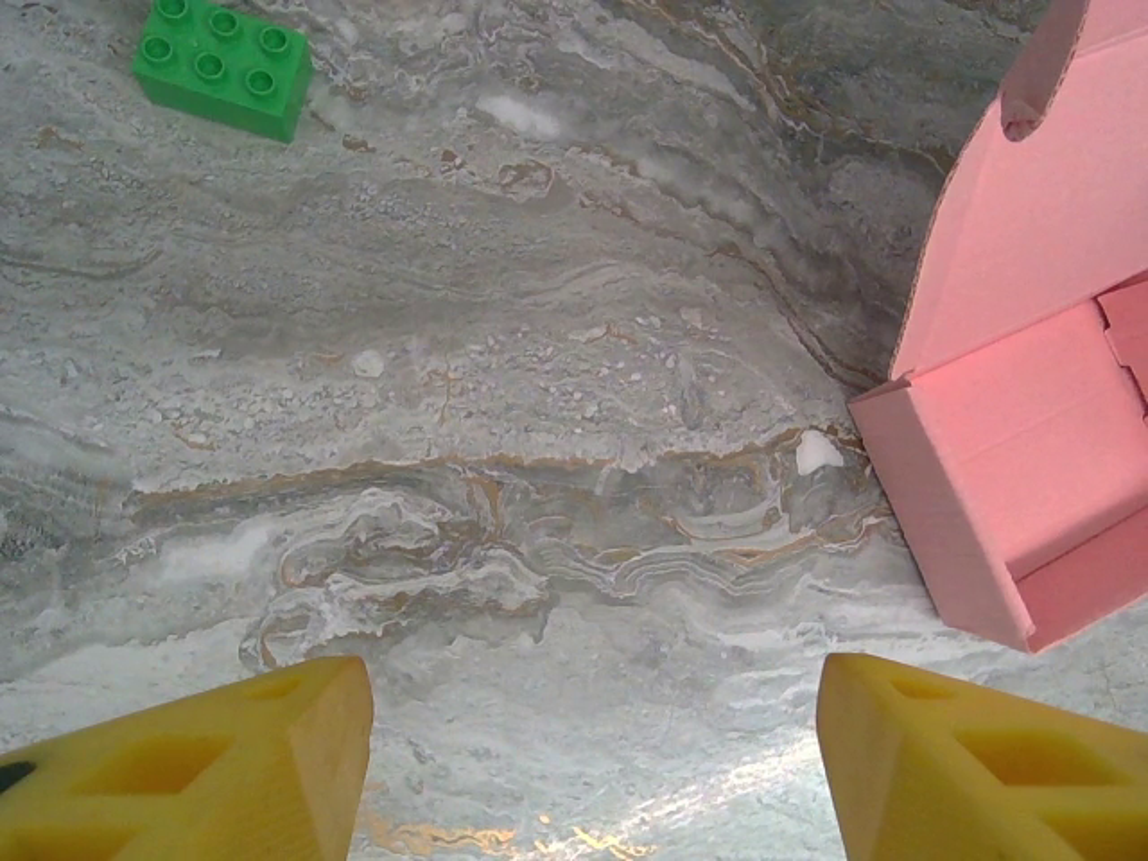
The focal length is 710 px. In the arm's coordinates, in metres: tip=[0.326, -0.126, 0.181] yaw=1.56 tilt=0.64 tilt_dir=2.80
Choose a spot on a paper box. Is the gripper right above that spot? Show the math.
Paper box: pixel (1041, 469)
Going straight down, the gripper lands at: (486, 598)
Offset right in the picture: about 0.246 m
Offset up in the picture: about 0.051 m
Picture right, in the arm's axes = (cos(yaw), sin(yaw)) = (cos(1.56), sin(1.56)) = (0.011, 1.000)
Picture up, in the arm's axes = (-sin(yaw), cos(yaw)) = (-1.000, 0.011)
Move = offset right * picture right + offset up * picture up = 0.246 * (0.011, 1.000) + 0.051 * (-1.000, 0.011) = (-0.048, 0.247) m
New position = tip + move = (0.326, -0.126) + (-0.048, 0.247) = (0.278, 0.121) m
Distance to move = sqrt((-0.048)^2 + 0.247^2) = 0.252 m
Lined up (within 0.02 m)? 0.252 >= 0.02, so no
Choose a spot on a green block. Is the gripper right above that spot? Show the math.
Green block: pixel (221, 65)
Going straight down, the gripper lands at: (486, 598)
Offset right in the picture: about -0.093 m
Offset up in the picture: about 0.176 m
Picture right, in the arm's axes = (cos(yaw), sin(yaw)) = (cos(1.56), sin(1.56)) = (0.011, 1.000)
Picture up, in the arm's axes = (-sin(yaw), cos(yaw)) = (-1.000, 0.011)
Move = offset right * picture right + offset up * picture up = -0.093 * (0.011, 1.000) + 0.176 * (-1.000, 0.011) = (-0.177, -0.091) m
New position = tip + move = (0.326, -0.126) + (-0.177, -0.091) = (0.149, -0.217) m
Distance to move = sqrt((-0.177)^2 + (-0.091)^2) = 0.199 m
Lined up (within 0.02 m)? 0.199 >= 0.02, so no
